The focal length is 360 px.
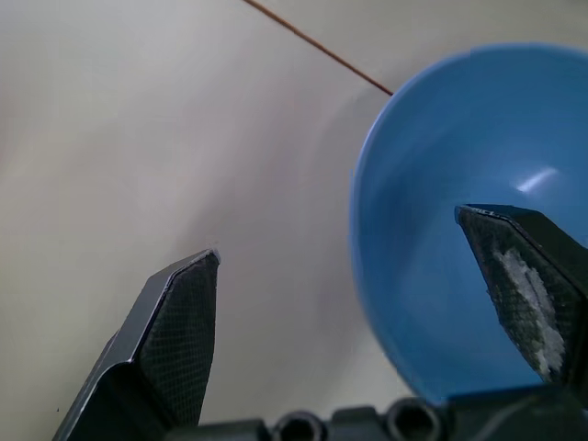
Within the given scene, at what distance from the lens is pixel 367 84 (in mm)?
175

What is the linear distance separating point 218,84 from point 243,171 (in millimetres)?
42

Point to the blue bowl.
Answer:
(423, 230)

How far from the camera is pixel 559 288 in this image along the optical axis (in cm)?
6.5

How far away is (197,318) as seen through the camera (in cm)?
8.4

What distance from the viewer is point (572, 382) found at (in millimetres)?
65

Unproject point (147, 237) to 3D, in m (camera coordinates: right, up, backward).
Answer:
(-0.054, -0.007, -0.137)

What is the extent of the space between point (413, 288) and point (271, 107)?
0.097m

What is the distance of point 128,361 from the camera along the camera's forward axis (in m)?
0.060

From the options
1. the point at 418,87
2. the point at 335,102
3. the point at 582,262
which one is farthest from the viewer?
the point at 335,102

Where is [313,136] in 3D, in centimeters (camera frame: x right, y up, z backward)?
(1.1, 3.7, -16.0)

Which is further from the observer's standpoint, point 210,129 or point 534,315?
point 210,129

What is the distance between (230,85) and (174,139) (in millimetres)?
35

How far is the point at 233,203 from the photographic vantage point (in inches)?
5.69

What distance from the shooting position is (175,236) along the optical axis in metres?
0.139

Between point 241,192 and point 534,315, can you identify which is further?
point 241,192

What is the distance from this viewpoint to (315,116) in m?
0.164

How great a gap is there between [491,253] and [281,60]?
127mm
